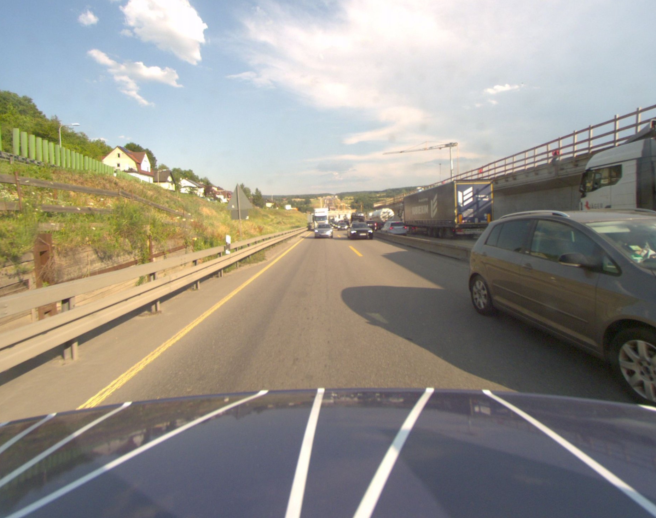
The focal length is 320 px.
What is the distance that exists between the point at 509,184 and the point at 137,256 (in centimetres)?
2746

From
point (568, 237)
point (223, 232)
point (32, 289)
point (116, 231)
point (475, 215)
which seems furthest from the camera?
point (475, 215)

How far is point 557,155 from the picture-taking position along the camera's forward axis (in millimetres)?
20476

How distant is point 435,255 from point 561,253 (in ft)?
31.8

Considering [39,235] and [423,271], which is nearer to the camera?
[39,235]

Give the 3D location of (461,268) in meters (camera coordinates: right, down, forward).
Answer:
(2.28, 0.15, 5.62)

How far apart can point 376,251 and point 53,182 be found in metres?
15.0

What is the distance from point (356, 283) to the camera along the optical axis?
866 centimetres

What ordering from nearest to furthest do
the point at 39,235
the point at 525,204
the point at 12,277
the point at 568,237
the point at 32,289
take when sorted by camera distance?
the point at 568,237 → the point at 12,277 → the point at 32,289 → the point at 39,235 → the point at 525,204

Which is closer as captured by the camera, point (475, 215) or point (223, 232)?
point (223, 232)

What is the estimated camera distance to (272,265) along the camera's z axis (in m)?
12.7

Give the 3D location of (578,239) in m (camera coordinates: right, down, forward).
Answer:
(3.35, -0.27, 4.38)

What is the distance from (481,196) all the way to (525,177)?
6204mm

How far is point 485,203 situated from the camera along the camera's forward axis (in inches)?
819

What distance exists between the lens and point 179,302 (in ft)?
23.6

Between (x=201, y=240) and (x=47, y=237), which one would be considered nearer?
(x=47, y=237)

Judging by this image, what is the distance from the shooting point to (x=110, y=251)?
263 inches

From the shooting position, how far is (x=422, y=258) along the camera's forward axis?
1347 centimetres

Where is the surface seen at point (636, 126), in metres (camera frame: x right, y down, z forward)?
(14.79, -6.37, 15.20)

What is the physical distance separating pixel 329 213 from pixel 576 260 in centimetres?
5486

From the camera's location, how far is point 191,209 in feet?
95.5

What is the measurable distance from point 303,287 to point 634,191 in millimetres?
9634

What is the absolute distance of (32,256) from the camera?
4984mm
